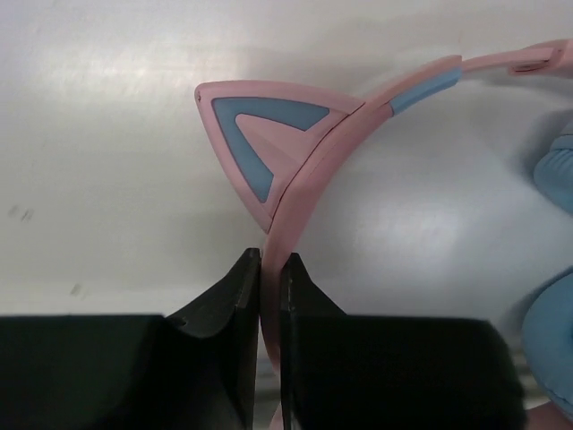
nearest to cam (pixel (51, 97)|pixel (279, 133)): Pixel (279, 133).
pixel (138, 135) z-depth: 0.142 m.
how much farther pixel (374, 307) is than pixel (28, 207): 0.030 m.
